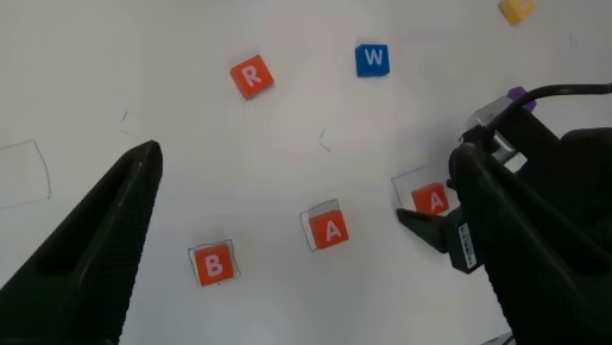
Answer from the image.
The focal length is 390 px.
How far is the point at 590,58 from where the picture was taken in metres? Digits only.
Answer: 0.516
Find the depth of the point at 479,121. Measure in metres. Digits only.
Answer: 0.300
Now find how far the point at 407,156 is from the point at 333,174. Measure in metres. Digits only.
Answer: 0.087
How far away from the viewer does the point at 397,303 sit in metres? Digits only.
Answer: 0.407
Out of the point at 153,234 and the point at 410,270, which one is the farther away?
Answer: point at 410,270
Distance, the point at 479,121 to the point at 410,270 in metres? Digits only.
Answer: 0.183
Say how far the point at 397,303 is from the point at 590,58. Measure in metres. Digits only.
Answer: 0.403
